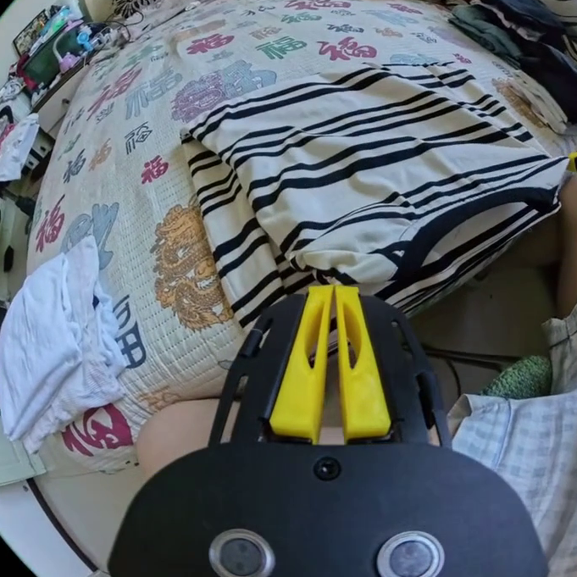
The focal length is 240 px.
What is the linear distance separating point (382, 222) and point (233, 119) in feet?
0.706

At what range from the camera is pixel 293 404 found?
2.68 inches

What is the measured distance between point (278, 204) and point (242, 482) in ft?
0.678

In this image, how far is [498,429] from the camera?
12.9cm

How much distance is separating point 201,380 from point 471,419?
26.9cm

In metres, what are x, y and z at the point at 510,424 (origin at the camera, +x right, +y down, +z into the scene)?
(0.185, 0.123, 0.125)

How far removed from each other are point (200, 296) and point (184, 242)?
67 mm

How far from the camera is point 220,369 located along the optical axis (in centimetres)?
23.6

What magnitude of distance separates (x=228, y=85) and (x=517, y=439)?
0.587 meters

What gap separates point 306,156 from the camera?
231 millimetres

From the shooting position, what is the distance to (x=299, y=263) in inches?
7.91

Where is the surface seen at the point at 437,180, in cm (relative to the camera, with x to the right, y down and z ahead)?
(15.9, -12.0, 20.9)

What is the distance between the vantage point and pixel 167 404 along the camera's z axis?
0.249 m

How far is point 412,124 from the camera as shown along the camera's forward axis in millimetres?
226

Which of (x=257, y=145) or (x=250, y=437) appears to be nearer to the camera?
(x=250, y=437)

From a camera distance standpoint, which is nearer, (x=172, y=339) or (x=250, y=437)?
(x=250, y=437)

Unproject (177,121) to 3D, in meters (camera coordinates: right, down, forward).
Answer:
(-0.189, -0.258, 0.305)

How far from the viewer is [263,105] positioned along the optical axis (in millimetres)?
249

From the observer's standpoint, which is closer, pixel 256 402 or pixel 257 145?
pixel 256 402

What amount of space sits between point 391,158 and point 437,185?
5.9 cm

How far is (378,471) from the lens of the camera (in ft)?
0.141
